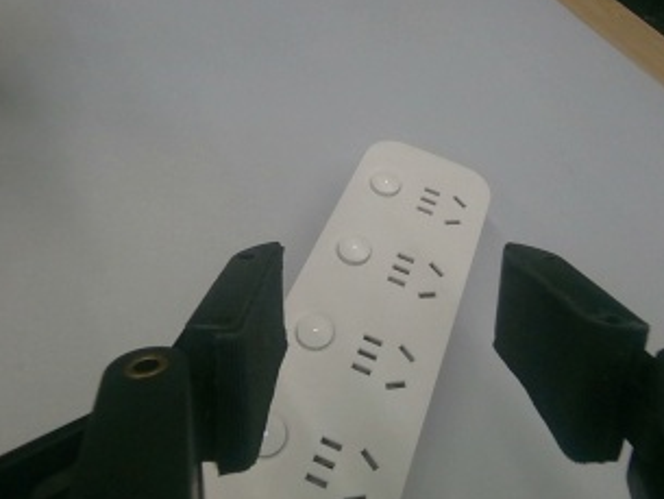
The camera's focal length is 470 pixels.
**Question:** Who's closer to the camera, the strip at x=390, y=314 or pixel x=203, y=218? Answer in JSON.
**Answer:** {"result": "strip at x=390, y=314"}

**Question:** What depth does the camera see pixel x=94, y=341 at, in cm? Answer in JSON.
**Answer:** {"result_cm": 21}

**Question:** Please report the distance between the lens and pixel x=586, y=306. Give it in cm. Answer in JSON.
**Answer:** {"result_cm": 7}

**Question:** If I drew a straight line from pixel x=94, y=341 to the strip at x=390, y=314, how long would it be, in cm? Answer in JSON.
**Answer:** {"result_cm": 13}

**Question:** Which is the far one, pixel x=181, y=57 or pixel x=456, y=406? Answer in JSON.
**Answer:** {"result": "pixel x=181, y=57"}

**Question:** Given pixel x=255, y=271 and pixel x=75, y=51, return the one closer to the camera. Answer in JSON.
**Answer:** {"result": "pixel x=255, y=271"}

